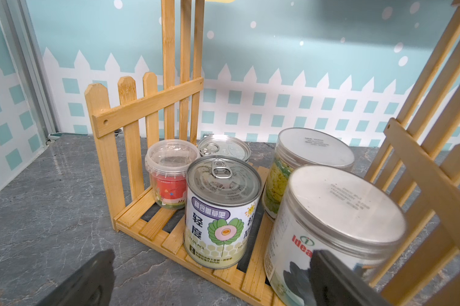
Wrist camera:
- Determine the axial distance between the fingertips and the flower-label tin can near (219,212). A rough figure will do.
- Around 7 centimeters.
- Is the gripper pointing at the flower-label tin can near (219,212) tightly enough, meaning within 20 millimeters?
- No.
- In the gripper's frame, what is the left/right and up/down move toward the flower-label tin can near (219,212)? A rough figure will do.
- Right by 1 centimeter, down by 4 centimeters.
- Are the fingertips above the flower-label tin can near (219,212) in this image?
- No.
